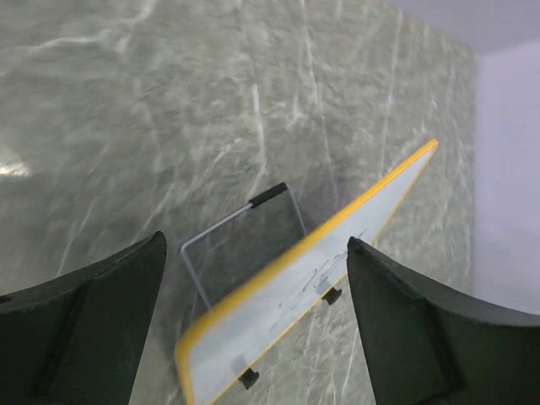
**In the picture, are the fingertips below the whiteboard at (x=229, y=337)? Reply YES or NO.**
NO

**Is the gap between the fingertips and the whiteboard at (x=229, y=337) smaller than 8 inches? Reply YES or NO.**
YES

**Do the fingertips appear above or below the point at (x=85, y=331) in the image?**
above

